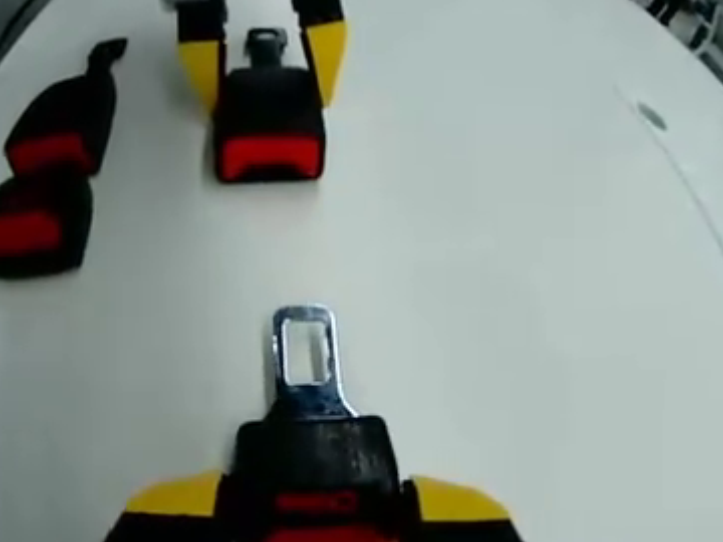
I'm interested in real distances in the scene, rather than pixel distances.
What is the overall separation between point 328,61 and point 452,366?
0.153 meters

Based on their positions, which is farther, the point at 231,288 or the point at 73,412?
the point at 231,288

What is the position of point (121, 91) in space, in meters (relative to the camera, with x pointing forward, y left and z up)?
(0.220, 0.146, 0.117)

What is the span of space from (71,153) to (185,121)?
0.070 metres

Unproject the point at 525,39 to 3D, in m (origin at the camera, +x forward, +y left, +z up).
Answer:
(0.368, -0.174, 0.236)

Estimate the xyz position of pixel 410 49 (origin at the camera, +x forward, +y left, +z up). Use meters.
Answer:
(0.296, -0.043, 0.170)

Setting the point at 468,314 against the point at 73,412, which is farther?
the point at 468,314

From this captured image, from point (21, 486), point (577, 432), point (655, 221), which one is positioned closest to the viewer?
point (21, 486)

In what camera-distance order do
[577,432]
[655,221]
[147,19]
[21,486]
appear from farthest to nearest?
[147,19], [655,221], [577,432], [21,486]

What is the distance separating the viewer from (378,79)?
0.262 metres

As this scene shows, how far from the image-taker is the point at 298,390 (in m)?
0.136

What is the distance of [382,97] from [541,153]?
0.108m

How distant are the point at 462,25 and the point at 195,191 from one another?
311 mm

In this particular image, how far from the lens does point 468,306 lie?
7.08 inches

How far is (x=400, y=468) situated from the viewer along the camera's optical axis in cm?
13.8

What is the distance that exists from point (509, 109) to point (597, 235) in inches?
4.33

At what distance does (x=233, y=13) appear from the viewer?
29.4 cm

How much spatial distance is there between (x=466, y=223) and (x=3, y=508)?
0.782ft

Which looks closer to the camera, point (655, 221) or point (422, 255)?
point (422, 255)

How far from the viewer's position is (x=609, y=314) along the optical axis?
0.196m

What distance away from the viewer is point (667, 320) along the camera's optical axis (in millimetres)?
205

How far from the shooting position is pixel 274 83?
0.639ft

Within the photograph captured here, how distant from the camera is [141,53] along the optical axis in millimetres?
246
